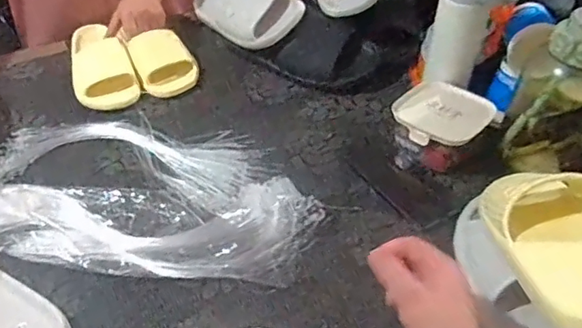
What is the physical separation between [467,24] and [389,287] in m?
0.400

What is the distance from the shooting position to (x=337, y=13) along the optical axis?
87.1 cm

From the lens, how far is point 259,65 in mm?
891

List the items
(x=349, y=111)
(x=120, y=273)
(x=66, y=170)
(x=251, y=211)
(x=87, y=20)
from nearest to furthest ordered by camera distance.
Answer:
(x=120, y=273) → (x=251, y=211) → (x=66, y=170) → (x=349, y=111) → (x=87, y=20)

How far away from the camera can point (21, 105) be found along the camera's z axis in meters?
0.840

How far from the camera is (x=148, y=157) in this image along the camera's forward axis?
75.0cm

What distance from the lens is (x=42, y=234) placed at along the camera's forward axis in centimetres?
62.7

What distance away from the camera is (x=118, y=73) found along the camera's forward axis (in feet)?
2.787

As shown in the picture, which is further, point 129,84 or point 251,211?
point 129,84

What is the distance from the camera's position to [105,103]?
82.5 cm

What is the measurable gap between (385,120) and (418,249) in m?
0.325

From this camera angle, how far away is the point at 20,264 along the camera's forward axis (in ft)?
2.066

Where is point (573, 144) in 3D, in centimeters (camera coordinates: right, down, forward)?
(34.4, -2.7, 72.3)

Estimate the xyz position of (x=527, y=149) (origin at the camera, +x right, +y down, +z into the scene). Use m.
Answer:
(0.286, -0.020, 0.710)

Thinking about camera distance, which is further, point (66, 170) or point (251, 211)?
point (66, 170)

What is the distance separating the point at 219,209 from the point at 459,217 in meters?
0.288

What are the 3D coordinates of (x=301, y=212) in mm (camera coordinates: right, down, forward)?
(8, 58, 666)

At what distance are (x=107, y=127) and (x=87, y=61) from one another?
157mm

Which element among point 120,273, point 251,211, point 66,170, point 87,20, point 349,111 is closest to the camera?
point 120,273

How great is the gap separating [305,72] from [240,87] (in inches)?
4.31

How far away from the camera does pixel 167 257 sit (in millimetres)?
626

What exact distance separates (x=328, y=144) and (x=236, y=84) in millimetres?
204

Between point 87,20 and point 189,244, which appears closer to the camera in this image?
point 189,244
